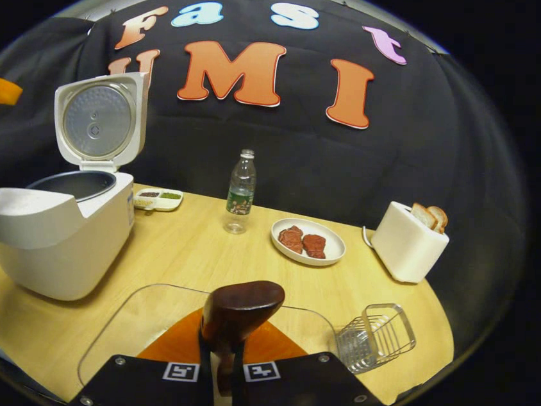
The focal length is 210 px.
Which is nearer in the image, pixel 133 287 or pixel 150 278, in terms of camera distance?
pixel 133 287

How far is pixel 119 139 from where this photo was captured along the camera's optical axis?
1.017 ft

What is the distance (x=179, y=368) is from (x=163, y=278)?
0.304m

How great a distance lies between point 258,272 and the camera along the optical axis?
0.387 meters

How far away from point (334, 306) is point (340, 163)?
1.726 ft

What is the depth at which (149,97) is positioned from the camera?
0.545 metres

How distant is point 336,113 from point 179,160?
23.21 inches

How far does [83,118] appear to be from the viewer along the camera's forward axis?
255 mm

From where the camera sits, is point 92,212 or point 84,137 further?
point 84,137

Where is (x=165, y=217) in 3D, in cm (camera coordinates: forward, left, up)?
(52.2, 29.3, -4.5)

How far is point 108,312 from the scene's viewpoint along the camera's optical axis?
0.624ft

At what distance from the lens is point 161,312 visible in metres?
0.228

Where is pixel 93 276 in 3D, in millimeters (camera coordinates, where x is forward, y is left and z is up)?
(196, 248, -120)

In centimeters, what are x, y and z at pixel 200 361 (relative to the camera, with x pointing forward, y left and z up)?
(6.1, 2.5, -8.0)

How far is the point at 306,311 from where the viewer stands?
0.999ft

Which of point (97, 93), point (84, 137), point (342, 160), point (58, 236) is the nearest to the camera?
point (58, 236)

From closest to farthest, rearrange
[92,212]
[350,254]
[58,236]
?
1. [58,236]
2. [92,212]
3. [350,254]

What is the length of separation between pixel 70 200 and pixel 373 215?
0.883 m

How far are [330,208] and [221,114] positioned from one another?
53.6 cm

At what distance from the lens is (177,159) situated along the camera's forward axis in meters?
0.678

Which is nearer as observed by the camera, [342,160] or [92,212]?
[92,212]

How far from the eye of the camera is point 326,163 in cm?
68.7

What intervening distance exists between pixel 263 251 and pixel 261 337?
381mm
